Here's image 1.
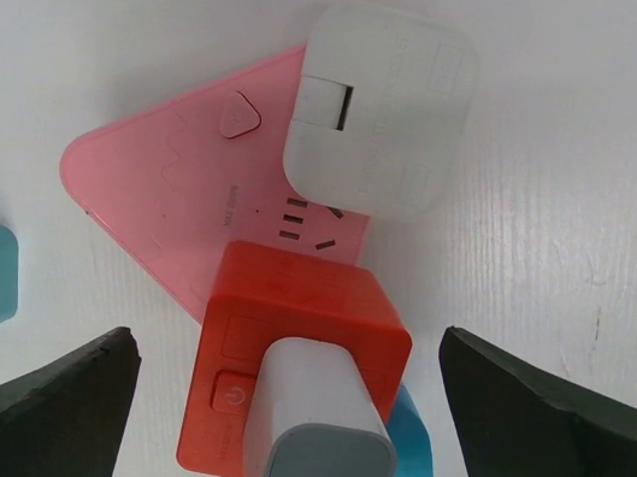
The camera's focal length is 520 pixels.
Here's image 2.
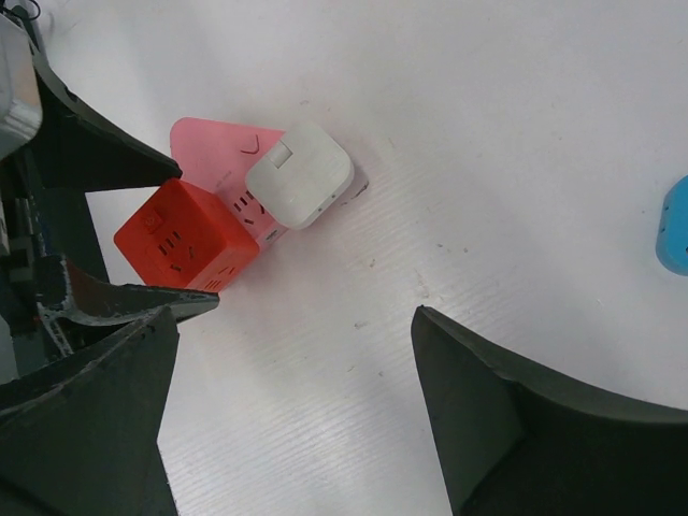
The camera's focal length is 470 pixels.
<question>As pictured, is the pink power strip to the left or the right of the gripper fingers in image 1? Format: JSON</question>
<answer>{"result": "left"}</answer>
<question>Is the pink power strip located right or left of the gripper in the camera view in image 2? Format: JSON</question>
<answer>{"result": "left"}</answer>
